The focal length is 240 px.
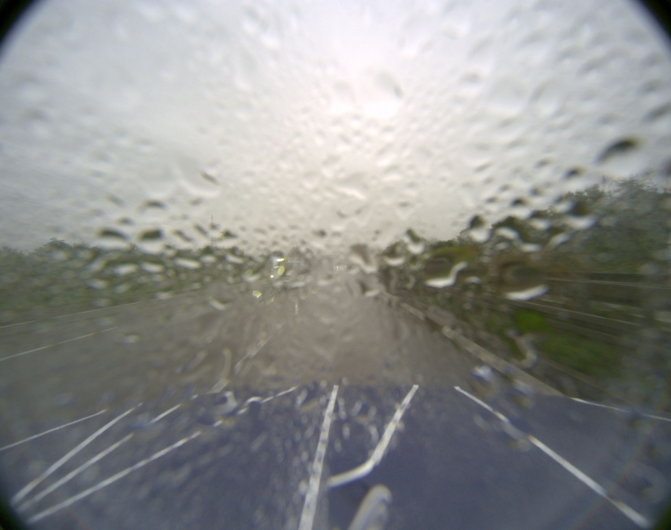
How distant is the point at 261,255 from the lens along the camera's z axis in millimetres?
70067

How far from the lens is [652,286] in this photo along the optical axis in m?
4.17

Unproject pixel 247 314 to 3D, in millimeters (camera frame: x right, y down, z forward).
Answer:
(-3151, 1639, 8334)

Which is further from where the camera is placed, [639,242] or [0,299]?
[639,242]

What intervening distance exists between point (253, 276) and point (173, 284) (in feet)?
63.7

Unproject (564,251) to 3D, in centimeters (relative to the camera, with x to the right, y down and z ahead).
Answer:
(2777, -193, 2875)

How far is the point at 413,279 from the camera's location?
1088 centimetres

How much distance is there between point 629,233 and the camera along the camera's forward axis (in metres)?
25.7

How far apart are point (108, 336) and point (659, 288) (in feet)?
38.4

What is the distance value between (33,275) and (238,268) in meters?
29.9

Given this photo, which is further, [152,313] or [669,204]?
[669,204]

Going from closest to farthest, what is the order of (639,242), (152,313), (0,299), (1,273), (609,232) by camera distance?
1. (152,313)
2. (0,299)
3. (1,273)
4. (639,242)
5. (609,232)

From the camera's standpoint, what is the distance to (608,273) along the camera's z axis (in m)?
21.9

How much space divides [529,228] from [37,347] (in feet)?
184

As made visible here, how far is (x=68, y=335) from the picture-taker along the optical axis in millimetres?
6348

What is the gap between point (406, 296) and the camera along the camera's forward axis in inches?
418

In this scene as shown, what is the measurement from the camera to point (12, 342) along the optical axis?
575 cm

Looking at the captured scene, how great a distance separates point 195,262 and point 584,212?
51214mm

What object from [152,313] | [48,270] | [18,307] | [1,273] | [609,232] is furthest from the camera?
[609,232]

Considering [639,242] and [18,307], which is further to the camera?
[639,242]

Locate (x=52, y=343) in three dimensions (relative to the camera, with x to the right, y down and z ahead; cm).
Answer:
(-683, 182, 566)

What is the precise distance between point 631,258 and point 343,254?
2882cm

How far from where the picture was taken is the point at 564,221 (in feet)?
99.9
